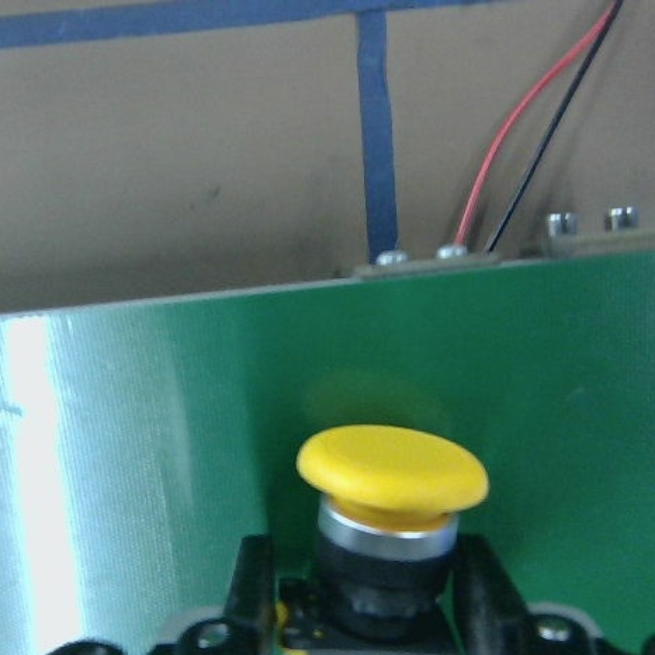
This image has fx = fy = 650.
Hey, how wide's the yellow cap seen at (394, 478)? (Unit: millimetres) I'd estimate 39 mm.
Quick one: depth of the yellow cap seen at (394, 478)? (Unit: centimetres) Somewhere near 13.1 cm.
